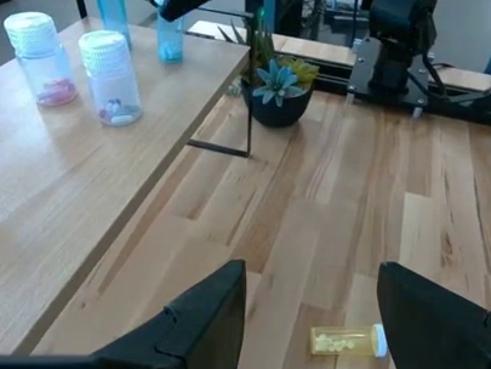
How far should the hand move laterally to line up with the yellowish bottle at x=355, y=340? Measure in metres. right 0.054
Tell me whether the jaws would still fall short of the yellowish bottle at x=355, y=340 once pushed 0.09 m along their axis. Yes.
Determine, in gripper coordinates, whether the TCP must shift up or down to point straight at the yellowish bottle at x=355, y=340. down
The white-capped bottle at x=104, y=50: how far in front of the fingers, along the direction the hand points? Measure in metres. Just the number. 0.203
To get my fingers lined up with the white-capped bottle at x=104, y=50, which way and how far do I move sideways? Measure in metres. left 0.138
